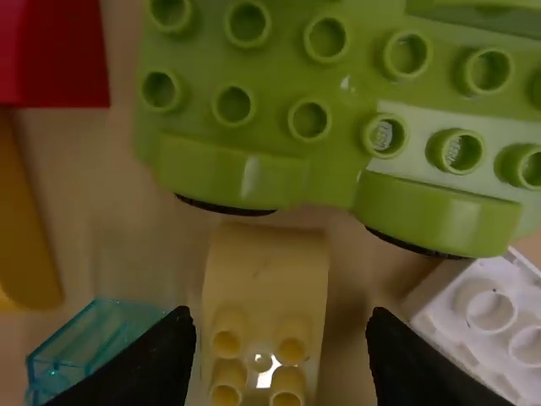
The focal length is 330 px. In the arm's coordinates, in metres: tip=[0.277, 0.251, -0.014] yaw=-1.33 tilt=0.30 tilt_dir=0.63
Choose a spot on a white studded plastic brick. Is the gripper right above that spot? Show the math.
White studded plastic brick: pixel (486, 314)
Going straight down, the gripper lands at: (279, 326)
Offset right in the image ≈ 0.057 m
Offset up in the image ≈ 0.005 m
Image right, in the arm's axes = (cos(yaw), sin(yaw)) = (cos(-1.33), sin(-1.33)) = (0.238, -0.971)
Image up, in the arm's axes = (-sin(yaw), cos(yaw)) = (0.971, 0.238)
Move = offset right × image right + offset up × image up = 0.057 × (0.238, -0.971) + 0.005 × (0.971, 0.238) = (0.018, -0.054) m
New position = tip + move = (0.277, 0.251) + (0.018, -0.054) = (0.295, 0.197) m
Length of the move = √(0.018² + (-0.054)²) = 0.057 m
Lined up (within 0.02 m)? 0.057 ≥ 0.02, so no
